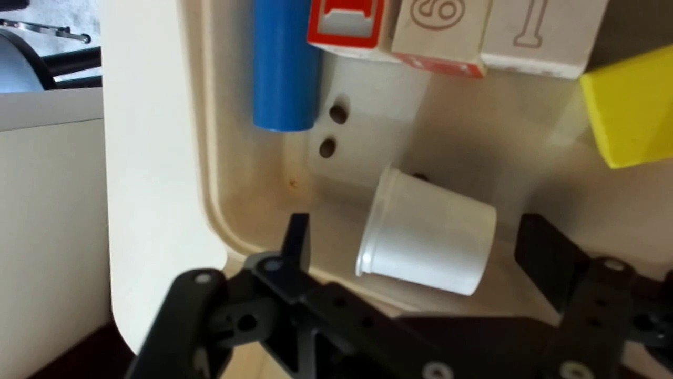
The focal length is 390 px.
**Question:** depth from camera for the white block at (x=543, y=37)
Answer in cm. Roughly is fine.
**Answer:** 11 centimetres, roughly.

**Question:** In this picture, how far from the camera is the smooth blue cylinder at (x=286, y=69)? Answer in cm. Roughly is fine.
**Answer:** Around 17 centimetres.

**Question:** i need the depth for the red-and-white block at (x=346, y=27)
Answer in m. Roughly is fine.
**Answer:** I'd say 0.14 metres.

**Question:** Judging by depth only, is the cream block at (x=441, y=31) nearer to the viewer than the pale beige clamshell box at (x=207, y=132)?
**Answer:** yep

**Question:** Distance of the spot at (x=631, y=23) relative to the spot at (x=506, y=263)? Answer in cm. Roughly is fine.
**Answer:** It comes to 10 centimetres.

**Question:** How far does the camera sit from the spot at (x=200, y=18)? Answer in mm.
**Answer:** It's 164 millimetres away.

